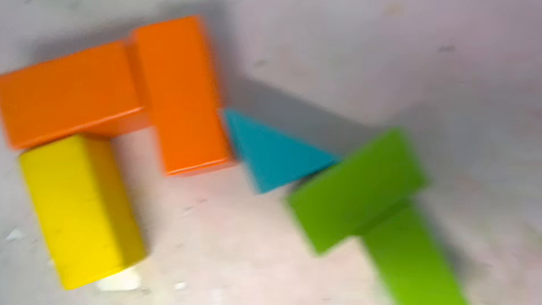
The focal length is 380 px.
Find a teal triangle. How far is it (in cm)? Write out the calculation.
Position in the image: (276, 155)
Endpoints: (257, 190), (283, 132)
Size in the image = sqrt((283 - 257)^2 + (190 - 132)^2) = 64 px
Physical size: about 2.7 cm
Distance = focal length * physical size / size in the image = 380 * 2.7 / 64 = 16.0 cm
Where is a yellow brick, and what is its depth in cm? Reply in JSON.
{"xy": [84, 208], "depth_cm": 17.0}
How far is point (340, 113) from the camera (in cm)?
19.8
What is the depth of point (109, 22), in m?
0.192
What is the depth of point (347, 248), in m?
0.202
